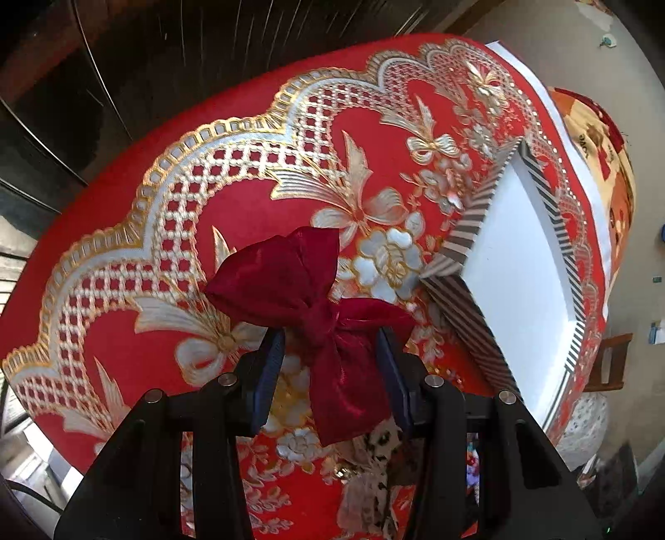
Quick one: depth of the dark red satin bow near (308,308) (millimetres)? Roughly is fine.
Answer: Roughly 110 mm from the viewpoint.
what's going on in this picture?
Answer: a black gripper is reaching toward a dark red bow on a table covered with a decorated cloth, with a striped box nearby.
Looking at this photo, what's the depth of the spot at (166,229) (millimetres)? Roughly is fine.
Answer: Around 113 mm.
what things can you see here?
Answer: dark red bow, striped box, patterned tablecloth, black gripper fingers
Give me the depth of the red embroidered tablecloth near (175,233). Report lengths in millimetres. Roughly is fine.
Answer: I'd estimate 115 mm.
Checking: how far is the spot at (428,233) from my camera right now (millimetres)? Roughly is fine.
Answer: About 171 mm from the camera.
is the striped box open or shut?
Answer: open
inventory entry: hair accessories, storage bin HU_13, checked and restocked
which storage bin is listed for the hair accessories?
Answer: the hair accessories are listed under storage bin HU_13.
